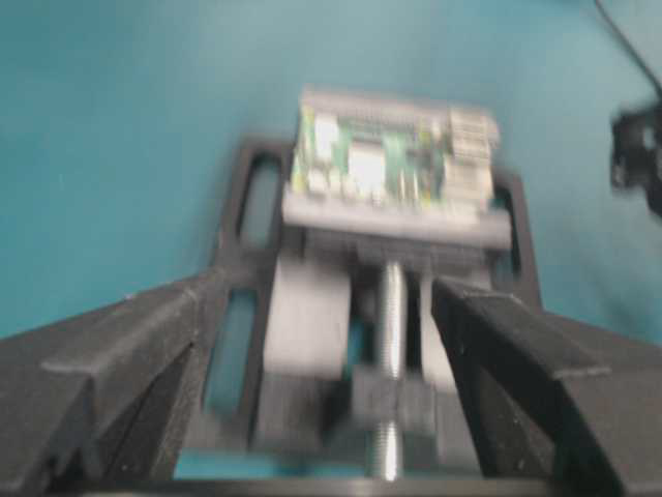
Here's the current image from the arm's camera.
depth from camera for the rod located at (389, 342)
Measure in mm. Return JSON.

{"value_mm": 267}

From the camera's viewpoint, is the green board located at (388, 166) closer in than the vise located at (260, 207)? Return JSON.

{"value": true}

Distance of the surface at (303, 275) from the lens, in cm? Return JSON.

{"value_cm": 30.1}

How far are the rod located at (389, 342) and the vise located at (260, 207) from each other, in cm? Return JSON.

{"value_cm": 13.1}

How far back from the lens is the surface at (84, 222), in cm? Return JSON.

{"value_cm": 34.1}

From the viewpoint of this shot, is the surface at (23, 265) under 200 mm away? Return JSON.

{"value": false}

